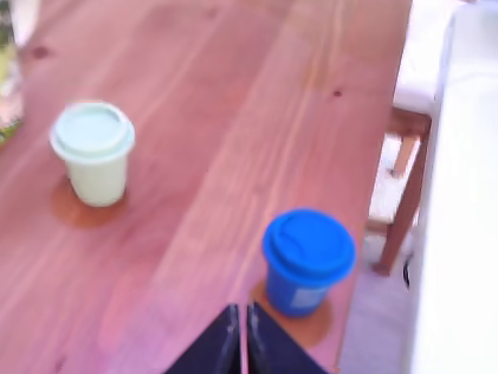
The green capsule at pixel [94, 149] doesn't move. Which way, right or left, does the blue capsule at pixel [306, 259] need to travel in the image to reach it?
Left
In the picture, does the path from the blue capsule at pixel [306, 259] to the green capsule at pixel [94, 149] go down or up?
Up
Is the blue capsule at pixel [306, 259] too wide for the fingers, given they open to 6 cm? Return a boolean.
False
